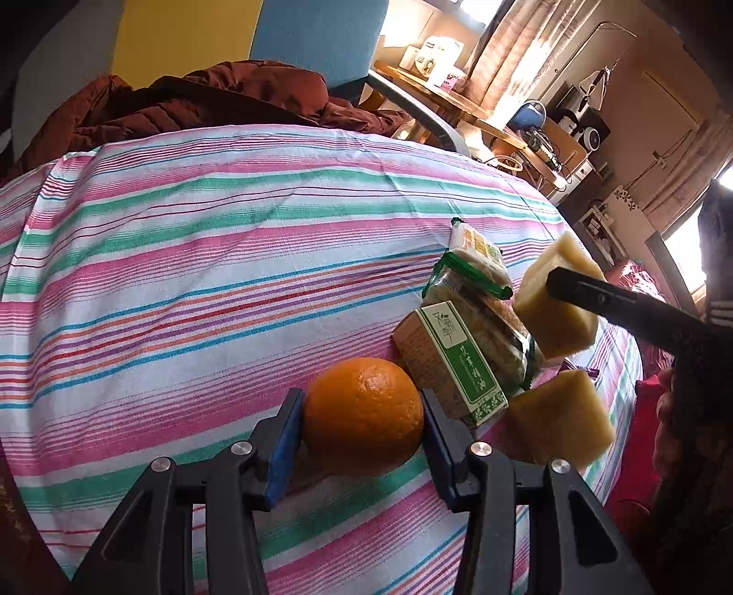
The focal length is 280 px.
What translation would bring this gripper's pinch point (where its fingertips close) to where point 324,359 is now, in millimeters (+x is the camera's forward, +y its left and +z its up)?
(14, 18, 14)

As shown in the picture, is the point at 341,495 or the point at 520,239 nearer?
the point at 341,495

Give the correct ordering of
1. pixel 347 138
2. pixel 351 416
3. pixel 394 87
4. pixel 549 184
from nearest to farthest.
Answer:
pixel 351 416
pixel 347 138
pixel 394 87
pixel 549 184

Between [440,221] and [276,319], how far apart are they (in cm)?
19.5

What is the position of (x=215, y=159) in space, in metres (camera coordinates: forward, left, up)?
(0.188, 0.123, 0.137)

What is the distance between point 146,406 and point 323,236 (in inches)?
5.96

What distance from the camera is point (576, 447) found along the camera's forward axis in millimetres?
126

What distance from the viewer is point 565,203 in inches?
74.41

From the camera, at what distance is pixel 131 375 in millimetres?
98

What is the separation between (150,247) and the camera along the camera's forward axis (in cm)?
13.2

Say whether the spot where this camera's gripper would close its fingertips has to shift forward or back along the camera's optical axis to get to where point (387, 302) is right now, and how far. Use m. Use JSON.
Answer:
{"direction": "forward", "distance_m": 0.050}

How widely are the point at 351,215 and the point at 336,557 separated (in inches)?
8.76

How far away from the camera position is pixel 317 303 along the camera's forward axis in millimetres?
159

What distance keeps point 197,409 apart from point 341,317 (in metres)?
0.093

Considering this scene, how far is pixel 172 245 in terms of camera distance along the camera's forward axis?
0.139 metres

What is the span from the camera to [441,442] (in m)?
0.079

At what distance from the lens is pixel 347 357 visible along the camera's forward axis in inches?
5.91

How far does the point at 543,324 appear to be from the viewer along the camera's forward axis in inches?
5.54

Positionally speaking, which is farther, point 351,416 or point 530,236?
point 530,236

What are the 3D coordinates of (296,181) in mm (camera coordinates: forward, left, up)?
(206, 52, 114)

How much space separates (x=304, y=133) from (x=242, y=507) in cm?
32.2

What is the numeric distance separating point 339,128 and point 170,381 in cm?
36.4

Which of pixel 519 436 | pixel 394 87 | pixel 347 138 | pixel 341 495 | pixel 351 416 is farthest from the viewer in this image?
pixel 394 87

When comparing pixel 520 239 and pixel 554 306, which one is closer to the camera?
pixel 554 306

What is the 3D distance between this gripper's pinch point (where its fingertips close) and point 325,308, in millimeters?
54

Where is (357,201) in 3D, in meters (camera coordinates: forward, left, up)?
(0.222, 0.003, 0.099)

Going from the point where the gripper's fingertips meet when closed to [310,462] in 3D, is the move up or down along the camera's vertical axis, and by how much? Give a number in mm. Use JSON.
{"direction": "down", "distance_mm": 30}
